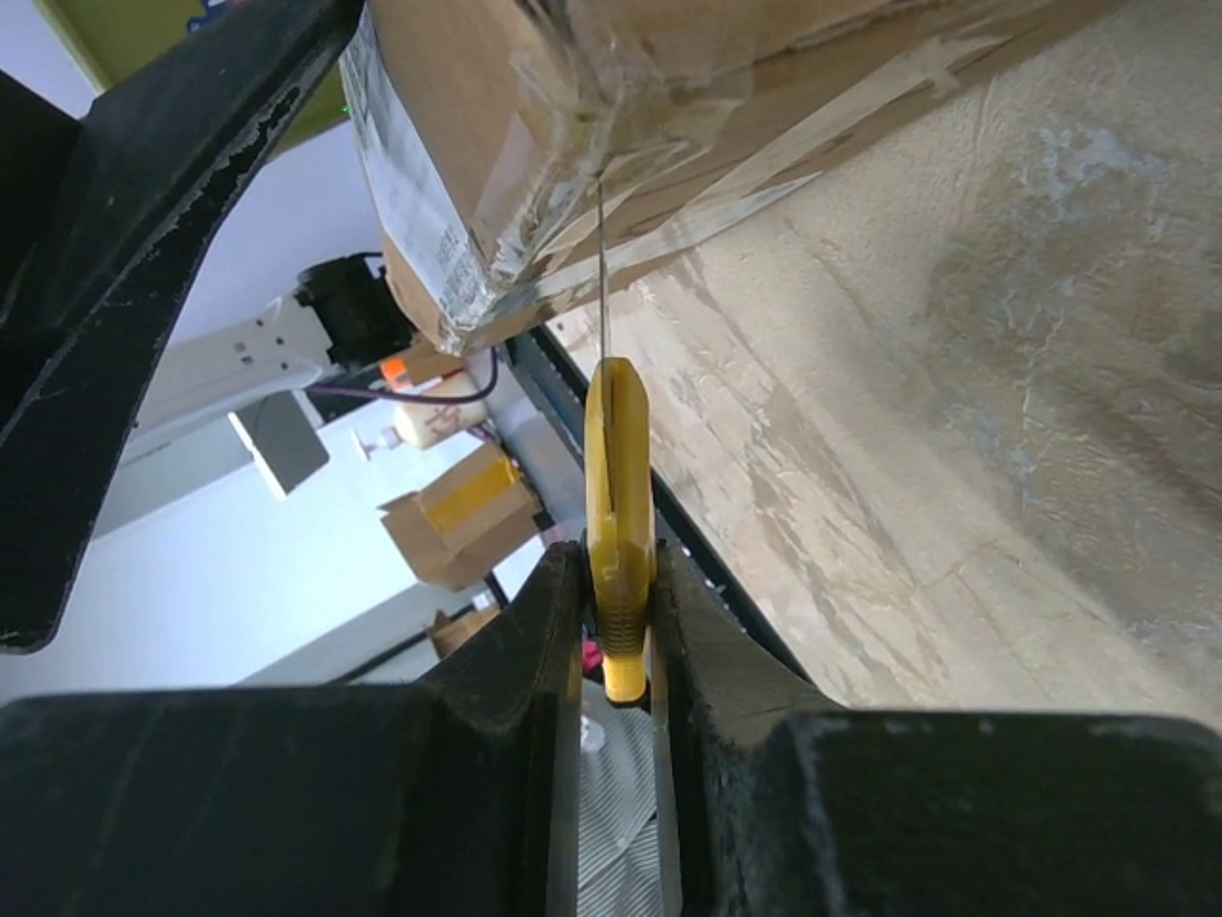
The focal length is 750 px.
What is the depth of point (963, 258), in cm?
13.2
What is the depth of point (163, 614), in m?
2.416
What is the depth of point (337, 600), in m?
2.489
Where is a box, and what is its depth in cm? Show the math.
Pixel: (468, 520)
Opposite edges: (439, 478), (493, 566)
Size in pixels = sqrt((493 - 439)^2 + (566 - 478)^2) = 103 px
True size: about 15.2 cm
Depth = focal length * true size / size in pixels = 750 * 15.2 / 103 = 110.7 cm
